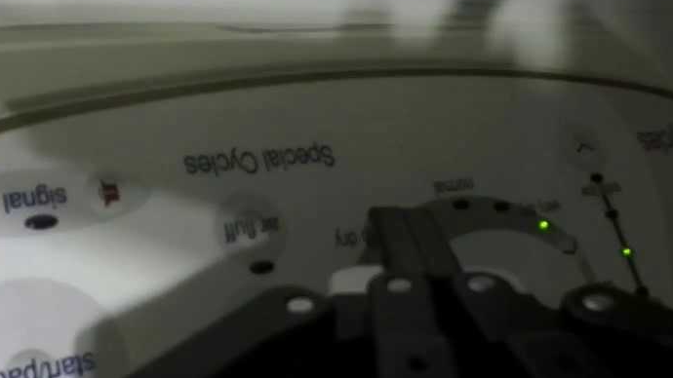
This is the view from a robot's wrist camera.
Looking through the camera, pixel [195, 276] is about one hundred fifty-five millimetres away.
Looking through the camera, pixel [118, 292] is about one hundred forty-five millimetres away.
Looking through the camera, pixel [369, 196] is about one hundred eighty-eight millimetres away.
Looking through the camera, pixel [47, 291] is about one hundred thirty-eight millimetres away.
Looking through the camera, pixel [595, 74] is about two hundred sixty-one millimetres away.
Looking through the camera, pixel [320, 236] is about one hundred seventy-six millimetres away.
